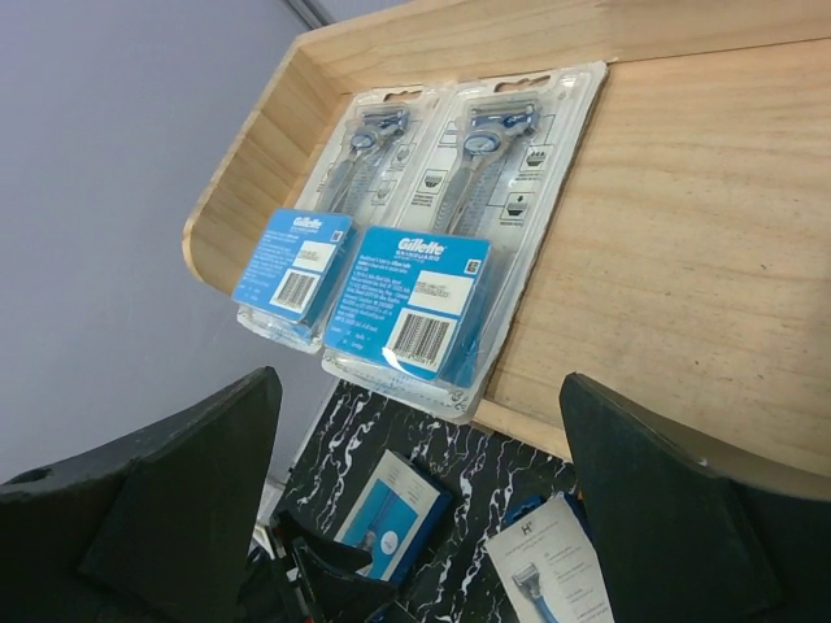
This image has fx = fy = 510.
Please estimate the fingertips' distance from the blue-card blister pack located at <290, 282>. -> 0.179m
